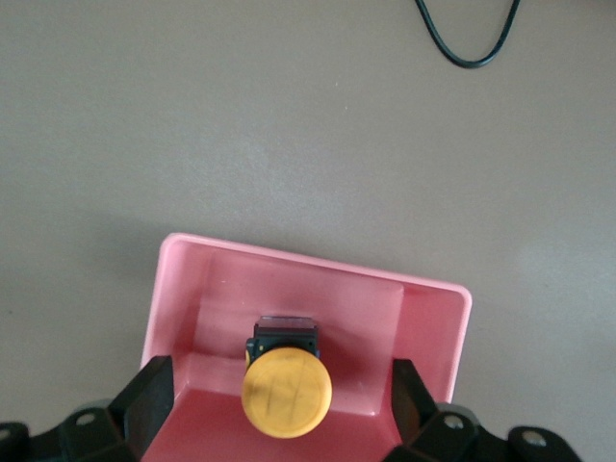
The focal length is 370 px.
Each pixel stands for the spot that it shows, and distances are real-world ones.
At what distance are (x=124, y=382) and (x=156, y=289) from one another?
0.369 feet

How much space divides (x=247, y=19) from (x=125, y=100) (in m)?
0.092

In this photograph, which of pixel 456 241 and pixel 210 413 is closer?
pixel 210 413

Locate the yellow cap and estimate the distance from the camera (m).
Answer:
(286, 391), 0.157 m

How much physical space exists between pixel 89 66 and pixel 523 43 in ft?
0.923

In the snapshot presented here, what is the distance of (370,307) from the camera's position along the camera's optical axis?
0.243m

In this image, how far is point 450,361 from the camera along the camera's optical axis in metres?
0.183

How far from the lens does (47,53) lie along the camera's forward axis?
0.741ft

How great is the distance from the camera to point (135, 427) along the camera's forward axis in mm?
117

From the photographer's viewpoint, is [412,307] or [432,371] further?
[412,307]

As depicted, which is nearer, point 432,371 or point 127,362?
point 432,371

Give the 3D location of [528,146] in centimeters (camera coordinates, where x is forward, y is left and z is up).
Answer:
(25.0, -14.8, 5.8)

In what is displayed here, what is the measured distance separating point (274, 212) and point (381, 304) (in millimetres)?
92

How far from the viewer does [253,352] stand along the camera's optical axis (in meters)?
0.193

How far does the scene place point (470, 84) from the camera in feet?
0.806

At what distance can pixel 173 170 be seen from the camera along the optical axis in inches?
9.17

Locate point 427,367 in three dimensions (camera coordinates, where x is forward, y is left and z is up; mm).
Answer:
(202, -64, -74)

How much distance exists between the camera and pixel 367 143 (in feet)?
0.792
